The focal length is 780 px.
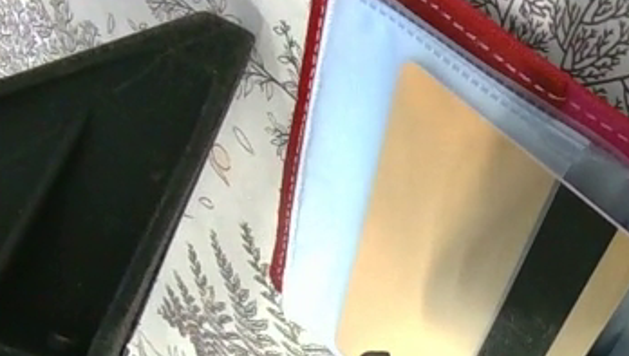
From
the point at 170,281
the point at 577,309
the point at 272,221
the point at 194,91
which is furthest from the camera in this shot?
the point at 170,281

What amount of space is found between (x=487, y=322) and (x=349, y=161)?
0.042 m

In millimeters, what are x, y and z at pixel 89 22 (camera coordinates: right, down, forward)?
(-61, -43, 244)

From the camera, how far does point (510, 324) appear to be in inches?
5.48

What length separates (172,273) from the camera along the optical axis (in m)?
0.273

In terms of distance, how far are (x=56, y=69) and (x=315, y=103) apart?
5.1cm

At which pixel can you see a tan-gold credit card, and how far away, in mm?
[452,228], 142 mm

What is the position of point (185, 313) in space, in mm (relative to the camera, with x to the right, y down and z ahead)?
(-43, 47, 280)

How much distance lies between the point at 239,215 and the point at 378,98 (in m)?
0.089

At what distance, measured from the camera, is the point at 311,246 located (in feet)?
0.594

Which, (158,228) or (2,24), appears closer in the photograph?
(158,228)

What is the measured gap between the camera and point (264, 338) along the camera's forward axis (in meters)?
0.243

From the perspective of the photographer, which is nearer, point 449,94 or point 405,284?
point 449,94

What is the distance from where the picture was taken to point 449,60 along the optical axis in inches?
5.13

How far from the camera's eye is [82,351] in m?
0.159

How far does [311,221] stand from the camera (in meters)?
0.177

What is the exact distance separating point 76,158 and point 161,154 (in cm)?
1.6

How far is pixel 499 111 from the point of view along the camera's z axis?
0.125 meters
